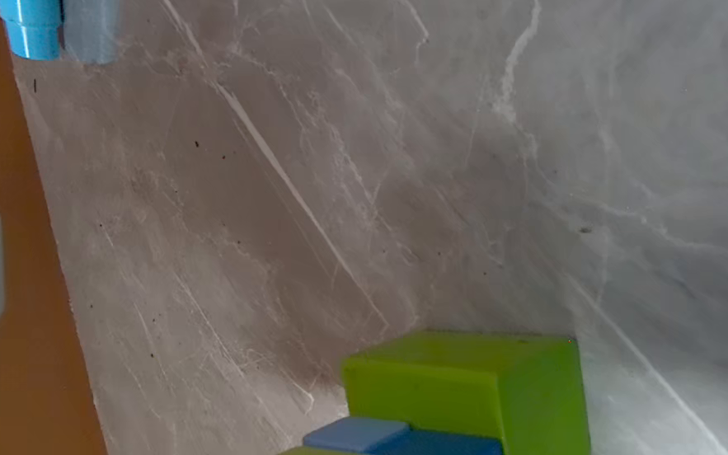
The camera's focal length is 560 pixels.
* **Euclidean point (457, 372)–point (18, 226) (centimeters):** 58.2
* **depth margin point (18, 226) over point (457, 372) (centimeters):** 48.6
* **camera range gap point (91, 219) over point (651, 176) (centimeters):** 37.7
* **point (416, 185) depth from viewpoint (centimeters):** 16.8
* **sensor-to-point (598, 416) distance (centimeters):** 12.3
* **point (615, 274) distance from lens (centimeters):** 11.5
